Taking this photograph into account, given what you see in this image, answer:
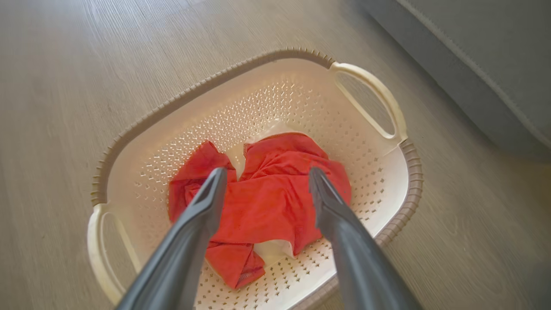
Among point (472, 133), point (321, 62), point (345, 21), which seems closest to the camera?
point (321, 62)

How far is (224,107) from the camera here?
27.6 cm

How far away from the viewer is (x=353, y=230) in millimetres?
72

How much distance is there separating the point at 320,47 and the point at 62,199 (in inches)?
22.79

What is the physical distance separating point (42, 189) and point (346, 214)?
0.53m

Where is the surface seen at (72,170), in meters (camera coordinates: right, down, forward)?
(-0.367, 0.039, 0.374)

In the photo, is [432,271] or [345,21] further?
[345,21]

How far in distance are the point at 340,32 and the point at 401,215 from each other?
435 mm

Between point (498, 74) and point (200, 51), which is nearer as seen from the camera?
point (498, 74)

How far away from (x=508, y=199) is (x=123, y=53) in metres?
0.82

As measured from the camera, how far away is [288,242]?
10.81 inches

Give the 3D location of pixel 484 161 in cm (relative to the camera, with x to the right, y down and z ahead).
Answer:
(39.4, 2.3, 38.0)

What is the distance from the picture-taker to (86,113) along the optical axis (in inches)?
16.18

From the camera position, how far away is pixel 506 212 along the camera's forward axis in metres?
0.35

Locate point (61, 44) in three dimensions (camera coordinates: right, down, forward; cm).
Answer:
(-49.8, -24.6, 47.1)

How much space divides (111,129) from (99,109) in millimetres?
60

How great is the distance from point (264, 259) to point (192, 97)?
0.779ft

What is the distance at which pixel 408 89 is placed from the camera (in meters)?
0.43

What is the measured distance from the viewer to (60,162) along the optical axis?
1.246ft

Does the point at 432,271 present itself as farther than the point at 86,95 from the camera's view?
No

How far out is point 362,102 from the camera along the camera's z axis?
1.362 ft

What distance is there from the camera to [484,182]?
0.37 m

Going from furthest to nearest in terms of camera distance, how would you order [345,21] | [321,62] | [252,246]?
[345,21] > [252,246] > [321,62]
